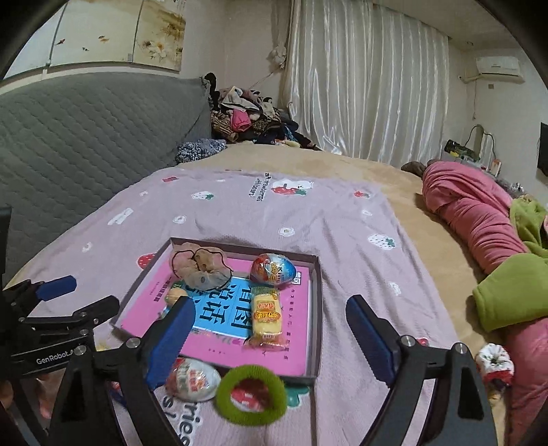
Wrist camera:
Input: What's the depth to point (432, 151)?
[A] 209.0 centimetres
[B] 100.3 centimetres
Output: [A]
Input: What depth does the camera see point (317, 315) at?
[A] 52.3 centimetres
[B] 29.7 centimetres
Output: [B]
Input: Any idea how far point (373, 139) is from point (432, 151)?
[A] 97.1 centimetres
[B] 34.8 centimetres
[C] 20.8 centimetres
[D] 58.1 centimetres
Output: [A]
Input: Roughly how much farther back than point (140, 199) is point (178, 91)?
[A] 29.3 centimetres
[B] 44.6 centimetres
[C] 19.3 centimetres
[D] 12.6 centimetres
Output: [B]
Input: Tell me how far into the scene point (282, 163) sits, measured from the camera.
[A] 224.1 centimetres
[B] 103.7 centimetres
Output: [B]
